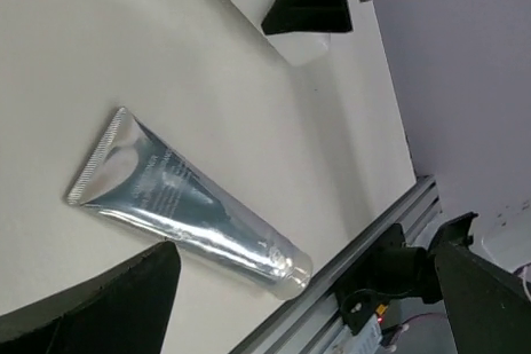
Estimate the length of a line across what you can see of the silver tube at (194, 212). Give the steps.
Physical size ~ 20.0 cm
Opposite edges: (91, 152), (309, 280)
Size in pixels = sqrt((309 - 91)**2 + (280 - 152)**2) = 253 px
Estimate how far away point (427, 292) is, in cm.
52.0
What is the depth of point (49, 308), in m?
0.089
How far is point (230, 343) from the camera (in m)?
0.367
